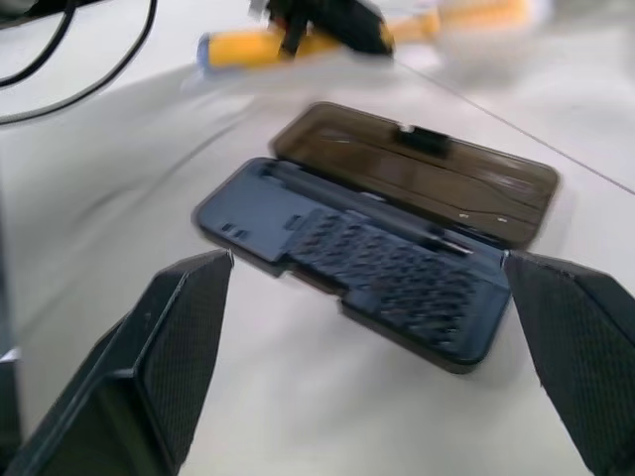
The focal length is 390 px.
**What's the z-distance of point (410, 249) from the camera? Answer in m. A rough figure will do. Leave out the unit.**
0.24

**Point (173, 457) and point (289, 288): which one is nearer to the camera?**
point (173, 457)

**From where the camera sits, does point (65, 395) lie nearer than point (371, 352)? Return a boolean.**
true

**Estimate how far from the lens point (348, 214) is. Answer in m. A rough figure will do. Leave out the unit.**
0.26

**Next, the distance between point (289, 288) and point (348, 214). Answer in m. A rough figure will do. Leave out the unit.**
0.06

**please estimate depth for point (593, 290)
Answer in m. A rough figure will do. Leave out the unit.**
0.07

